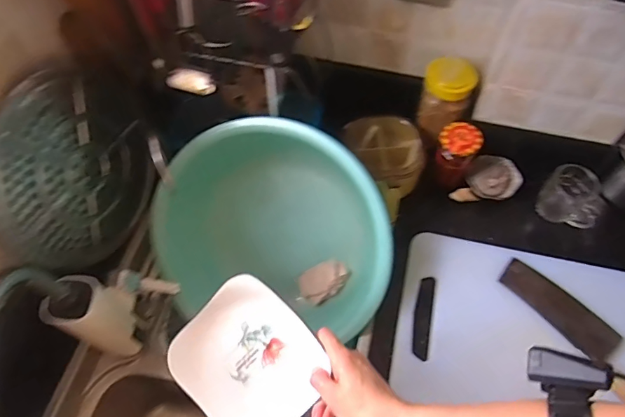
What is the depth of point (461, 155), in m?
0.761
